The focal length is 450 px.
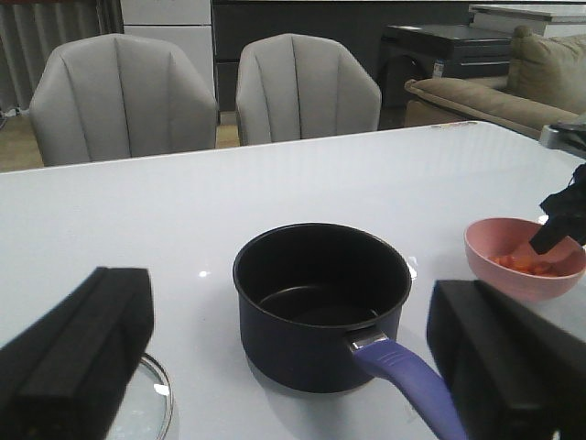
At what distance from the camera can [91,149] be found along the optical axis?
1256 mm

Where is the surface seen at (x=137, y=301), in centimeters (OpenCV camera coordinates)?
(-3.5, 2.3, 10.0)

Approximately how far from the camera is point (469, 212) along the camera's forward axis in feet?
2.385

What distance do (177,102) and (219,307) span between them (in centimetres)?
91.0

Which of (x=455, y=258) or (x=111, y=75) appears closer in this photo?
(x=455, y=258)

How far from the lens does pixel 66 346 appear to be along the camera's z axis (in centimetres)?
8.1

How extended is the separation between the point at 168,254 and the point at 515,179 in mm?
648

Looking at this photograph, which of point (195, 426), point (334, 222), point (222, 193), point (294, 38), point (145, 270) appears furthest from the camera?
point (294, 38)

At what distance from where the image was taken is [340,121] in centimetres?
147.4

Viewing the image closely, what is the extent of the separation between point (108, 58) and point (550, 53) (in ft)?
5.368

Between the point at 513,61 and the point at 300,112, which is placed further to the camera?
the point at 513,61

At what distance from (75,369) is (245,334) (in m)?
0.368

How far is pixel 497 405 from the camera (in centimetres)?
7.6

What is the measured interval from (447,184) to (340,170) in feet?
0.648

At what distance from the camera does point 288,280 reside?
53.4cm

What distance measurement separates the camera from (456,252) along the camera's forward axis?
24.28 inches

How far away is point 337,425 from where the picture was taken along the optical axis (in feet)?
1.243

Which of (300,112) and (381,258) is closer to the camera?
(381,258)

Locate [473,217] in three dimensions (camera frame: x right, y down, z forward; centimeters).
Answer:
(28.4, 2.8, 71.1)

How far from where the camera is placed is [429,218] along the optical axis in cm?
70.4

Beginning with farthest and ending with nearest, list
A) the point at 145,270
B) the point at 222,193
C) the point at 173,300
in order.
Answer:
the point at 222,193 > the point at 173,300 > the point at 145,270

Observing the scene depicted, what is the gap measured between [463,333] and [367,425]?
0.332 meters

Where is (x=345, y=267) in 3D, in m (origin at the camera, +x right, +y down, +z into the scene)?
(0.060, 0.078, 0.517)
